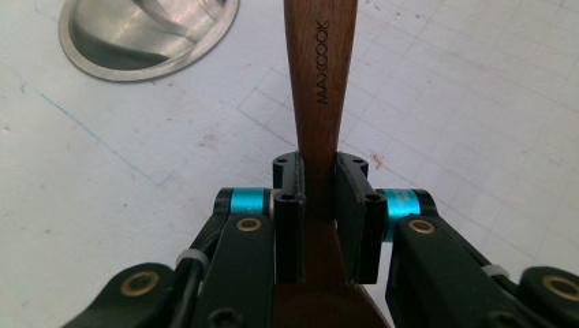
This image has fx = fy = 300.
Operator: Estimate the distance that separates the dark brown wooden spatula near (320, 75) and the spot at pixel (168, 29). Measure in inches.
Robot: 7.4 inches
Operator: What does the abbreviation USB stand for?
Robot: Universal Serial Bus
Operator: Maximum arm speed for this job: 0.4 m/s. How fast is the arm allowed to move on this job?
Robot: 0.4 m/s
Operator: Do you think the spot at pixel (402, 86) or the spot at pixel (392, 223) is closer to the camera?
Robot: the spot at pixel (392, 223)
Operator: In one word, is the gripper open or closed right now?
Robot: Closed
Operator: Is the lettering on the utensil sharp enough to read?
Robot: Yes, the printed lettering is clear enough to read.
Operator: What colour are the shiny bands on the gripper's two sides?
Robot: Bright blue
